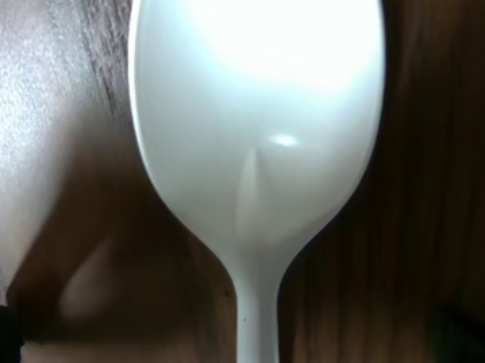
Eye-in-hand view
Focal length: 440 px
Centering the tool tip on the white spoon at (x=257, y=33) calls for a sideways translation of 0.6 centimetres right.
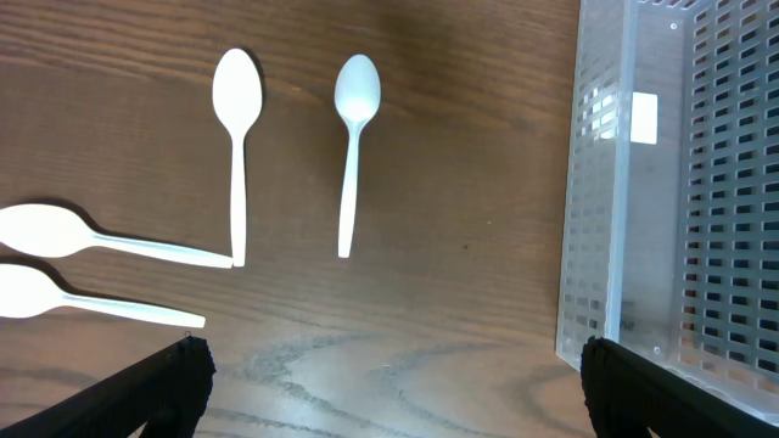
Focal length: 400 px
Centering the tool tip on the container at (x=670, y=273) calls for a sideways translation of 24.2 centimetres right.
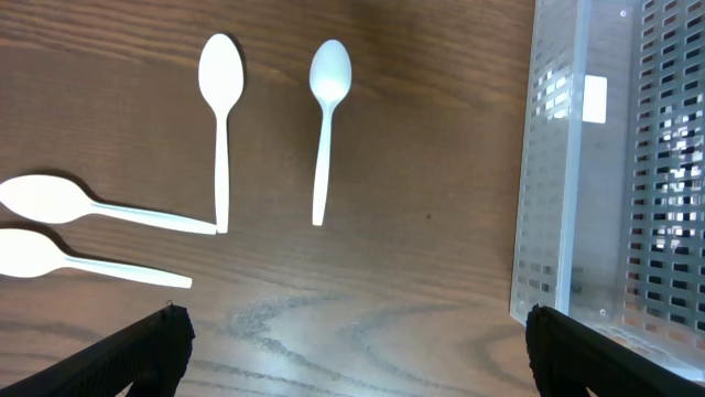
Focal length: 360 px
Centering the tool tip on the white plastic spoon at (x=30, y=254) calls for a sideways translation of 26.6 centimetres left.
